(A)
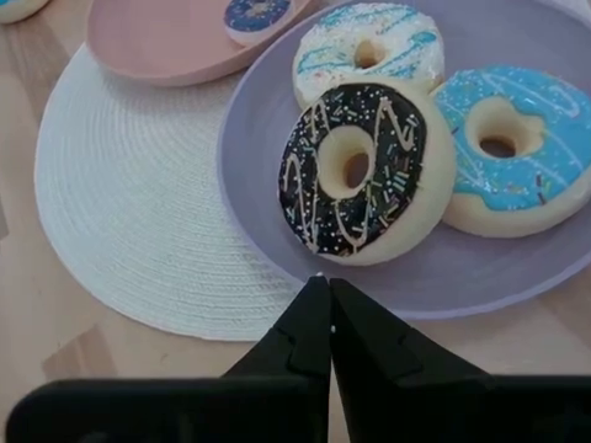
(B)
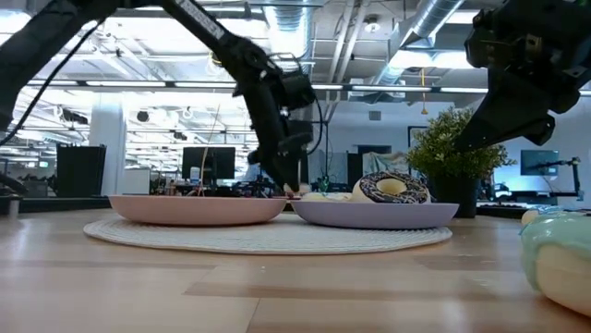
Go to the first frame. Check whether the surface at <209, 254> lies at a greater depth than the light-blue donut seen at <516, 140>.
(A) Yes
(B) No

A

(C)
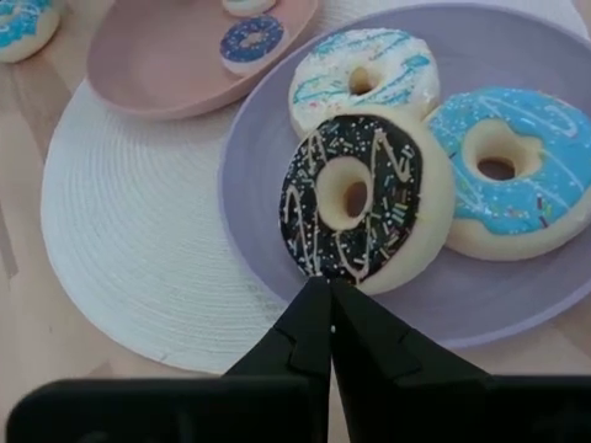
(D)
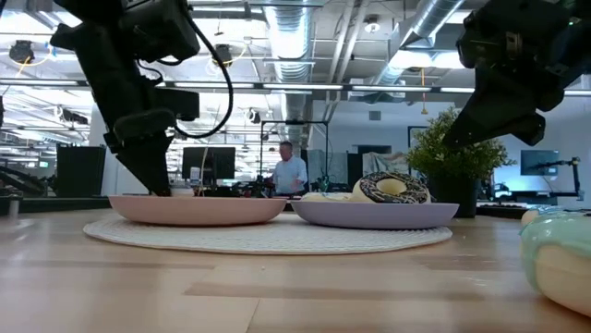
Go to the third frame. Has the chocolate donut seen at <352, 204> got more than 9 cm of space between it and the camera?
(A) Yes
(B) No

A

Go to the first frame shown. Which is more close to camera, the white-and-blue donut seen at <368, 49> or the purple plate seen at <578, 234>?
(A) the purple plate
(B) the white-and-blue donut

A

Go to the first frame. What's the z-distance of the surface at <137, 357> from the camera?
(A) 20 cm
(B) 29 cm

A

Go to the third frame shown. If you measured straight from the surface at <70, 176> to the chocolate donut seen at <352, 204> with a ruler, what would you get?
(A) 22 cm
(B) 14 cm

A

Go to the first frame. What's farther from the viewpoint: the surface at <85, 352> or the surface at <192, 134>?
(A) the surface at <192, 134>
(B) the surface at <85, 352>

A

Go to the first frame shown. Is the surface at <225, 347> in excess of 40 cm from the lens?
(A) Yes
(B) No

B

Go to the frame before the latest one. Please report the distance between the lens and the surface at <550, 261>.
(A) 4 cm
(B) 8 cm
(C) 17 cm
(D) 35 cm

C

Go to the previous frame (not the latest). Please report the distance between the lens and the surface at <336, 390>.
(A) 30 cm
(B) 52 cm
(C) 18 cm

C

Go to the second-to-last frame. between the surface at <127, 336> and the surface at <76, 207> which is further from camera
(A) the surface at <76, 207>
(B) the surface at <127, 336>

A

